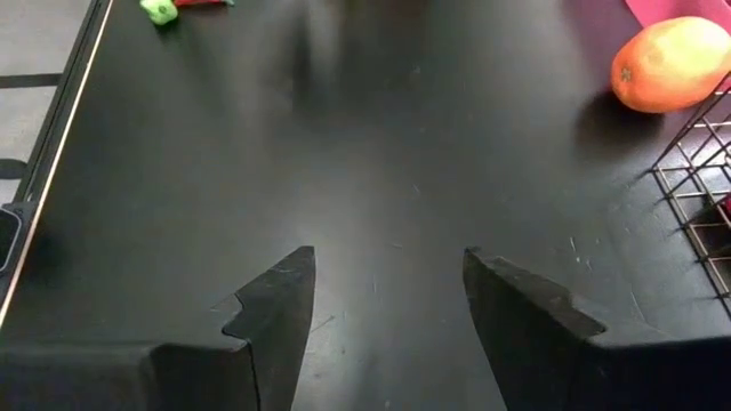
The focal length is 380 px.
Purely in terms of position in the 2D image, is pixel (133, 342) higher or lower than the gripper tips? lower
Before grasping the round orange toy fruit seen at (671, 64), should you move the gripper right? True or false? true
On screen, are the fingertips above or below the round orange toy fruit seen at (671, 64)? below
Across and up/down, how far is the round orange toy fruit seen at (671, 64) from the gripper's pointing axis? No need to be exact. 21 cm to the right / 6 cm up
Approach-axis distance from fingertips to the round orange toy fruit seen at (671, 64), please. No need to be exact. 19 cm
